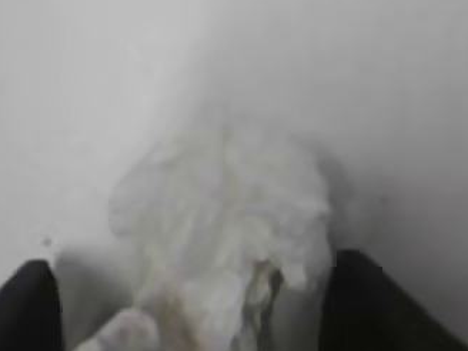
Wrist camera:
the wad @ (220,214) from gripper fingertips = 2.3 cm
